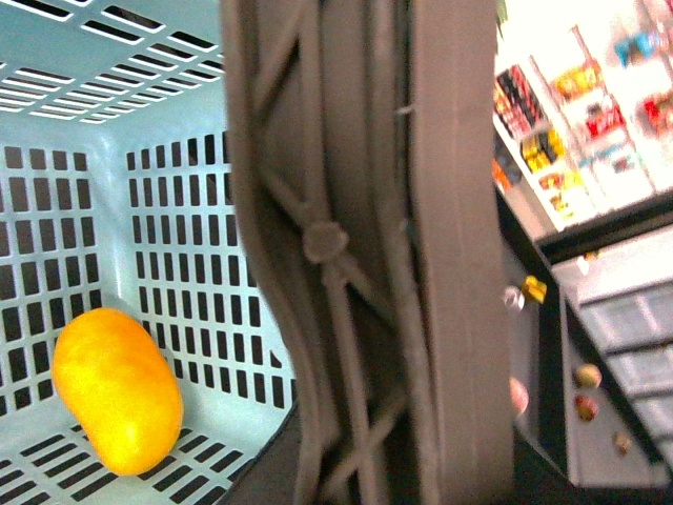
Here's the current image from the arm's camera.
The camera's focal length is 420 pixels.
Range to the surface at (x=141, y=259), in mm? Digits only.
317
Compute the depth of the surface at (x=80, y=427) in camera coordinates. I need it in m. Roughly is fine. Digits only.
0.29
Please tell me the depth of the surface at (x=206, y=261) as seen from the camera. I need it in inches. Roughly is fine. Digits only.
12
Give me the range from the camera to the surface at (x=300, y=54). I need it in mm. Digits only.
68
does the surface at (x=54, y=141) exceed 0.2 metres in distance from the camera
Yes.
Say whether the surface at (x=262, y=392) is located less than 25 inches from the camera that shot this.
Yes.
